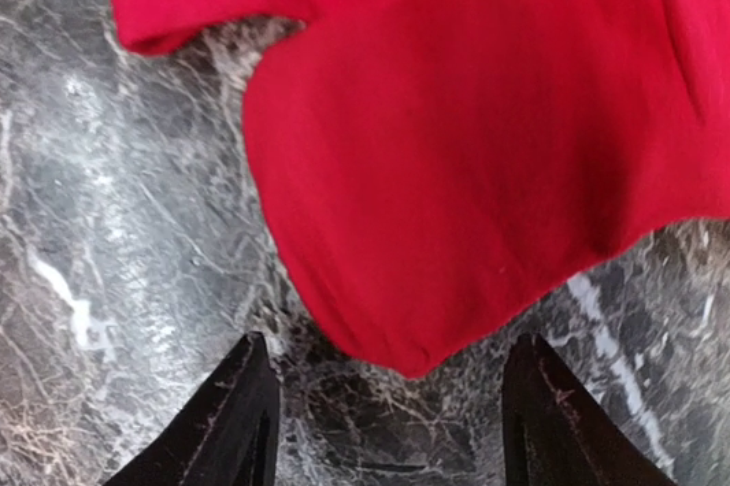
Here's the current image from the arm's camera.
(1) How much further along its pointing direction must the tool tip go to reach the level of the red cloth @ x=466, y=138?
Solution: 1.4 inches
(2) How should I move, left or right, to get my gripper in line with the red cloth @ x=466, y=138?
Solution: right
